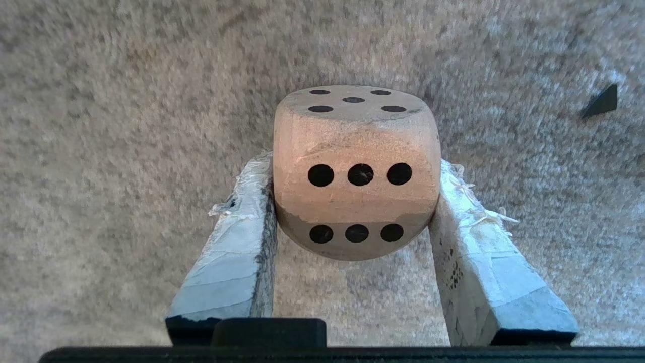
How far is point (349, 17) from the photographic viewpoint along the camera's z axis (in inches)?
5.05

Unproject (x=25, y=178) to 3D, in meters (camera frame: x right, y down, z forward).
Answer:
(-0.148, -0.004, 0.160)

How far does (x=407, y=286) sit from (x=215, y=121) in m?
0.143

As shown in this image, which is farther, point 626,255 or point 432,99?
point 626,255

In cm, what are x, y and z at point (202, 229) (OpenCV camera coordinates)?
(-6.6, 2.4, 17.6)

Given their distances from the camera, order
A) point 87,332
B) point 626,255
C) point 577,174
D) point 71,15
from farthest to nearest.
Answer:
point 87,332 > point 626,255 > point 577,174 > point 71,15

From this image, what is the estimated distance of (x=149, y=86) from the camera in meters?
0.140

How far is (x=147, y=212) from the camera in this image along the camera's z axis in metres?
0.171

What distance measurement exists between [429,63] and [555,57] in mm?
53

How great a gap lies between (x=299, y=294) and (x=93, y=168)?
0.130m

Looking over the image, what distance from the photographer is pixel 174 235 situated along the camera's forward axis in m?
0.178

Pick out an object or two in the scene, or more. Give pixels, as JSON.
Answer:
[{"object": "beige die", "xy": [355, 172]}]

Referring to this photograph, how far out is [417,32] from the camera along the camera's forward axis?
0.131m

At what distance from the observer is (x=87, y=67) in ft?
0.445

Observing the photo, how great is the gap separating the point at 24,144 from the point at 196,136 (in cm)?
8.2

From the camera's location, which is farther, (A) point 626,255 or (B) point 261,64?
(A) point 626,255

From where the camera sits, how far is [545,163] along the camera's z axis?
0.522 feet

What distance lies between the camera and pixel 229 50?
0.133 meters
